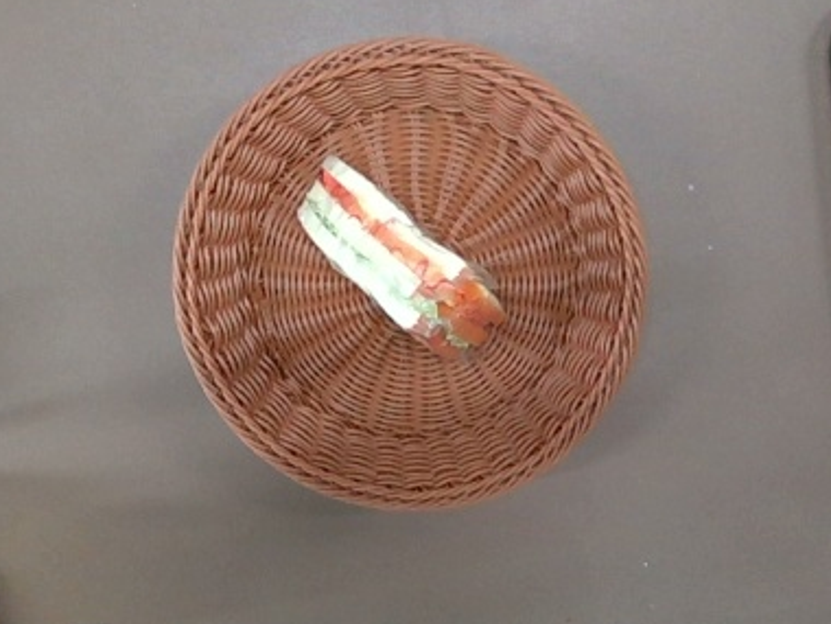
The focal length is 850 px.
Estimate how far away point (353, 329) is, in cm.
57.6
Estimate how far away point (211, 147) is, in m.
0.505
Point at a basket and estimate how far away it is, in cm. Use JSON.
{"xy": [265, 362], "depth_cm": 57.7}
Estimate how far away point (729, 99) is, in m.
0.549
